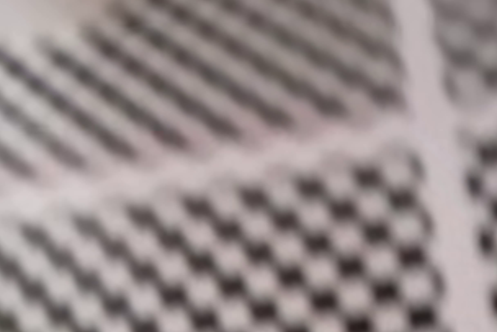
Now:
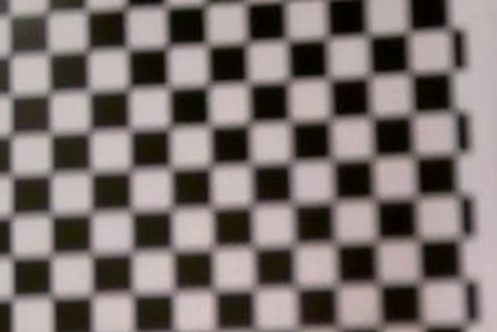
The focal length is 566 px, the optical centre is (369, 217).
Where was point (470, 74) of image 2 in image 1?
[450, 301]
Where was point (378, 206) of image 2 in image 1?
out of view
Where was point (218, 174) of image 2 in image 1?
out of view
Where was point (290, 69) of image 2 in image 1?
[311, 312]
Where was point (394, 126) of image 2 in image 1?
out of view
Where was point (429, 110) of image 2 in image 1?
out of view
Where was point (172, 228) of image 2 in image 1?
out of view
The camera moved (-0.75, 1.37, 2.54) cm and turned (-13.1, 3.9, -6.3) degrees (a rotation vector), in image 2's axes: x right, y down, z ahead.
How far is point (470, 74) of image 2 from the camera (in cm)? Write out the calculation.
Same point in image 1: (450, 301)
Lens distortion: small
Corrected for the turn = (450, 301) rotated by (13.1, -3.9, 6.3) degrees = (408, 177)
Disparity in y = 177 - 74 = 103 px
Pixels from centre = 177 - 217 = -40 px
Depth = (focal length * move down - pixels from centre * move ahead) / disparity = (566 * 1.37 - (-40) * 2.54) / 103 = (775.42 - (-101.6)) / 103 = 877.02 / 103 = 8.5 cm
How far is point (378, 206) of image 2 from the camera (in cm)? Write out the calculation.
Same point in image 1: out of view, so can't triangulate
Depth: about 8.6 cm
